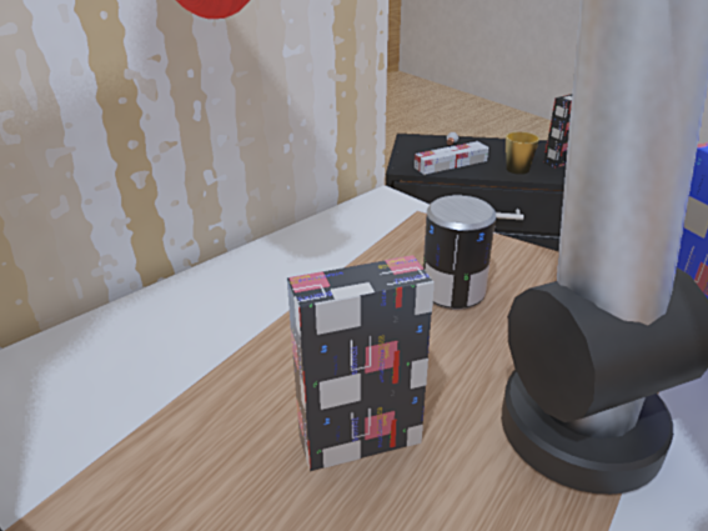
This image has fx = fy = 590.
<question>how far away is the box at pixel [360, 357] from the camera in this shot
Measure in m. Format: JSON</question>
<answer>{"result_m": 0.437}</answer>
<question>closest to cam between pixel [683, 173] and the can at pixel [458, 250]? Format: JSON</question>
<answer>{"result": "pixel [683, 173]"}</answer>
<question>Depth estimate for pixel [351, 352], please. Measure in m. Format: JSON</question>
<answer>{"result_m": 0.432}</answer>
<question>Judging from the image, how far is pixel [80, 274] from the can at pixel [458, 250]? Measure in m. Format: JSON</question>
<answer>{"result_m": 0.417}</answer>
